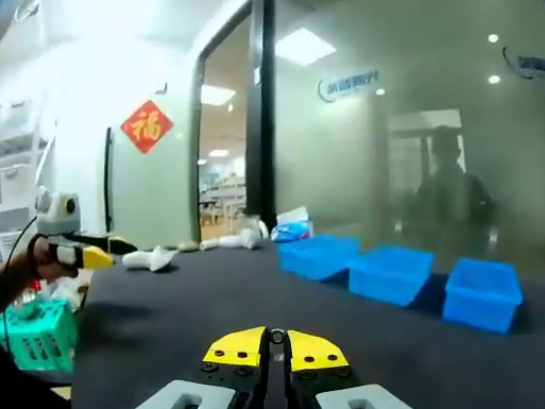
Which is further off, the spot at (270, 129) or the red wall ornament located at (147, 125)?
red wall ornament located at (147, 125)
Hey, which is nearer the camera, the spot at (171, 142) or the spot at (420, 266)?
spot at (420, 266)
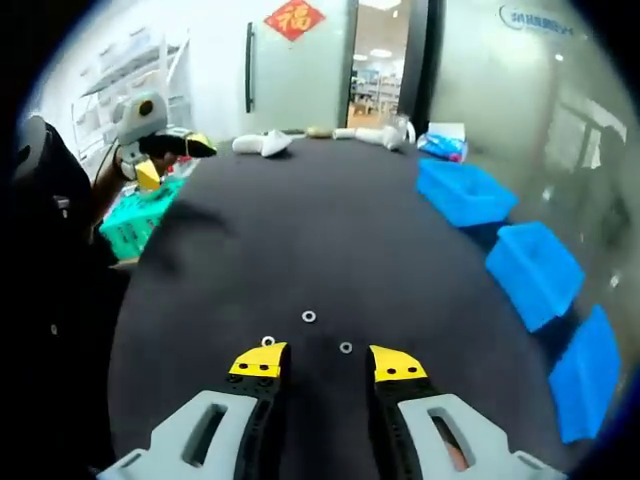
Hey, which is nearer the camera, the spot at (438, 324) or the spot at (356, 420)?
spot at (356, 420)
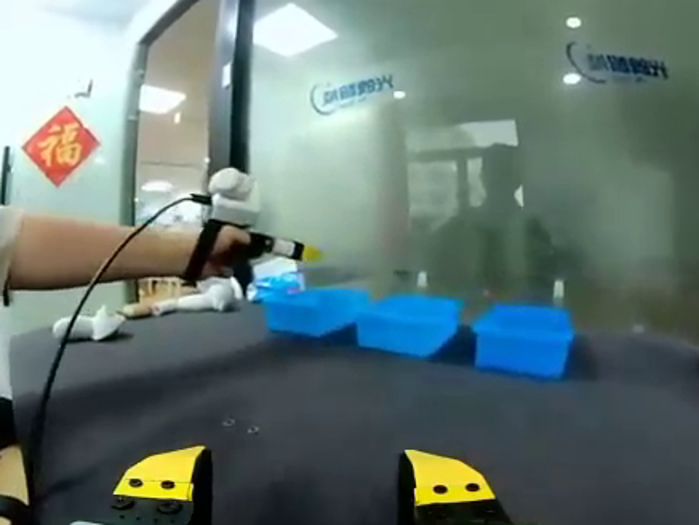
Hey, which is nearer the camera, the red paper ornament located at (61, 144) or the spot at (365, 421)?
spot at (365, 421)
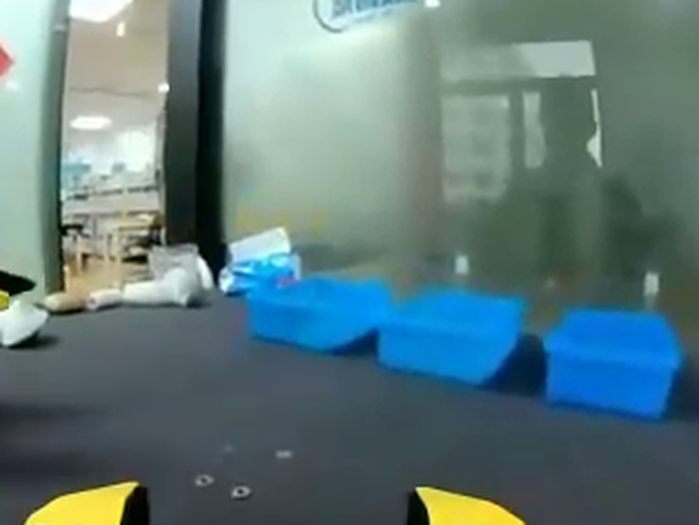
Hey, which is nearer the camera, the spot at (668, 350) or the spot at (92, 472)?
spot at (92, 472)
